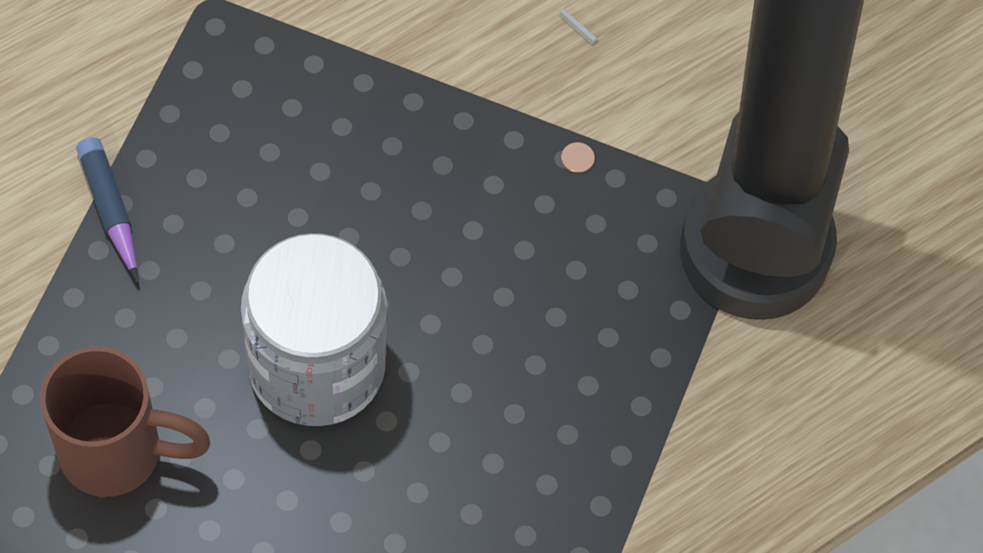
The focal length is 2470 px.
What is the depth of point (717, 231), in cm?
154.9
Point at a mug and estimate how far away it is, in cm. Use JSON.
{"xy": [103, 410], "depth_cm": 158.2}
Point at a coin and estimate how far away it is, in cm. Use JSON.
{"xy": [578, 157], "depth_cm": 167.5}
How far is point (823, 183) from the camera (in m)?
1.54
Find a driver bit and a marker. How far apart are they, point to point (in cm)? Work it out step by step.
Driver bit: pixel (578, 27), depth ≈ 171.4 cm
Marker: pixel (107, 199), depth ≈ 162.9 cm
Gap in the image plane ≈ 33.7 cm
Depth gap = 171.4 - 162.9 = 8.5 cm
Straight-line distance = sqrt(gap in the image plane^2 + depth gap^2) = sqrt(33.7^2 + 8.5^2) = 34.8 cm
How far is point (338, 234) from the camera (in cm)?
164.5
